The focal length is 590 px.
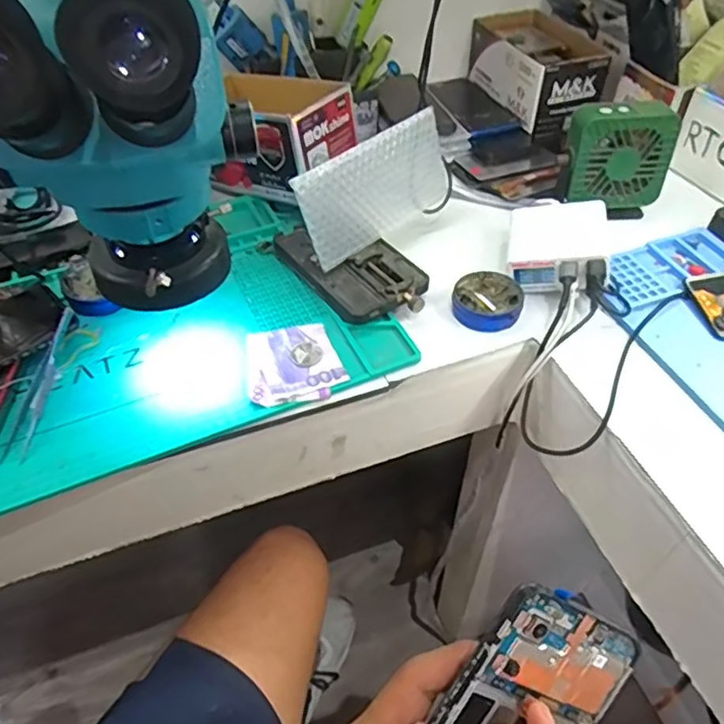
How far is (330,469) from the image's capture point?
1.774 ft

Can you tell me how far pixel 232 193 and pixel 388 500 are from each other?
2.616ft

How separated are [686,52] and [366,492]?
3.050ft

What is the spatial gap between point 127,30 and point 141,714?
19.51 inches

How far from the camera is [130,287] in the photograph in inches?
15.02

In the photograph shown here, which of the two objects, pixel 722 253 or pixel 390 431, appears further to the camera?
pixel 722 253

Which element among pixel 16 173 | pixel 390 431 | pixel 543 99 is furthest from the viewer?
pixel 543 99

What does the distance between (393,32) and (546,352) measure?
1.541 feet

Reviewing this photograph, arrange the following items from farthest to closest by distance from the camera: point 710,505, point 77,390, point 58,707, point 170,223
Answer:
1. point 58,707
2. point 77,390
3. point 710,505
4. point 170,223

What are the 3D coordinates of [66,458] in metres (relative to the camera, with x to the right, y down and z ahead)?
(-0.214, 0.070, 0.431)

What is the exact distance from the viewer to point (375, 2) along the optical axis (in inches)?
27.41

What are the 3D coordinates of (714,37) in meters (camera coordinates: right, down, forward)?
(0.424, -0.391, 0.715)

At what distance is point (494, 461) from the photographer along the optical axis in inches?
24.35

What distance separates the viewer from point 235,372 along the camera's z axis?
474 mm

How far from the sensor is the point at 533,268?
539mm

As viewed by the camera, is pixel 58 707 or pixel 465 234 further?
pixel 58 707

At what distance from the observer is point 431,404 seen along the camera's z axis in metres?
0.526

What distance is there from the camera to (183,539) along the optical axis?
121.3 cm

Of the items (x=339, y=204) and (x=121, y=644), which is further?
(x=121, y=644)

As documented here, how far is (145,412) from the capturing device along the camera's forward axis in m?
0.459

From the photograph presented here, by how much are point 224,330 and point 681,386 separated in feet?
1.238

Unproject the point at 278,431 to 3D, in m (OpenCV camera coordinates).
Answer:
(-0.066, 0.054, 0.467)

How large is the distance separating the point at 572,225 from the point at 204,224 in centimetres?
35.8
